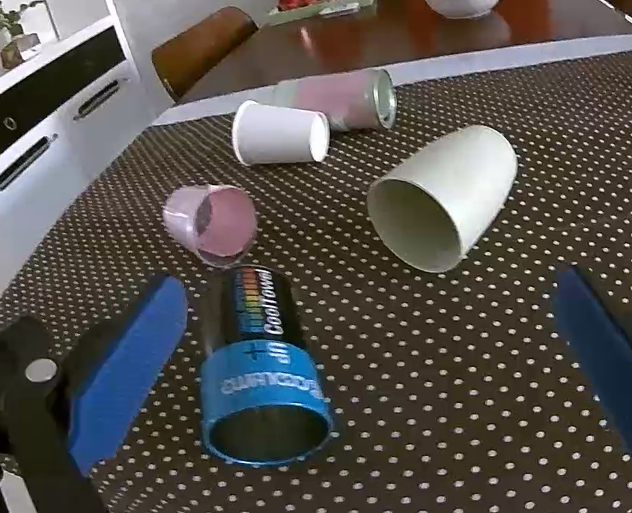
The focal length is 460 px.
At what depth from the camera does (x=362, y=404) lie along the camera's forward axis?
0.267m

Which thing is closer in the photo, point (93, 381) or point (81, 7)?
point (93, 381)

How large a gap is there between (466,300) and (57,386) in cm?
26.7

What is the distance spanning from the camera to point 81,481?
58 mm

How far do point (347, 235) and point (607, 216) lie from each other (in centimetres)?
21.3

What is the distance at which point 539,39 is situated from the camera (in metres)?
0.587

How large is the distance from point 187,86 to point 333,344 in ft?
2.857

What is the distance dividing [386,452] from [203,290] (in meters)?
0.213

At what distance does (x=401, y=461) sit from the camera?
230 millimetres

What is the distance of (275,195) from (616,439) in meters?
0.373

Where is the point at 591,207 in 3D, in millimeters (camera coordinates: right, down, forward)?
(214, -29, 314)

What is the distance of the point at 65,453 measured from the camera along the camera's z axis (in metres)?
0.062

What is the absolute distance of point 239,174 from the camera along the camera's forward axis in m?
0.522

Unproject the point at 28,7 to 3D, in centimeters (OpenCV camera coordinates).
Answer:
(-110.2, -81.1, 126.7)

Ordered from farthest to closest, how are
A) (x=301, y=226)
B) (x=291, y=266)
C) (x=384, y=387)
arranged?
(x=301, y=226)
(x=291, y=266)
(x=384, y=387)

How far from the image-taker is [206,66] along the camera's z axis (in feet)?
3.446

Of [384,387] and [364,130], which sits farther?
[364,130]

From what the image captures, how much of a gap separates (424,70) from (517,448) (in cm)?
53.7

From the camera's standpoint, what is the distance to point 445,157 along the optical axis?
0.984 ft

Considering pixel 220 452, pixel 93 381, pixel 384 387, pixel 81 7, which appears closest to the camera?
pixel 93 381

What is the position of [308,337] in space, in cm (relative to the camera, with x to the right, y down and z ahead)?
(-0.6, 5.7, 31.9)

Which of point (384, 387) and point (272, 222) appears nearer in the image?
point (384, 387)

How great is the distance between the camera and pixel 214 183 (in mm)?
523
